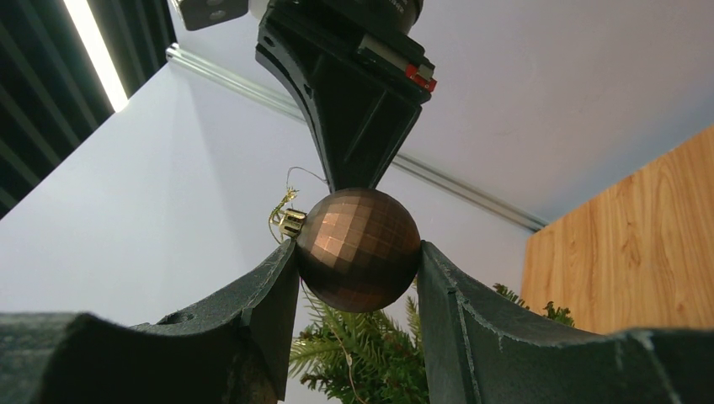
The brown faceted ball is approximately 0.04m in width.
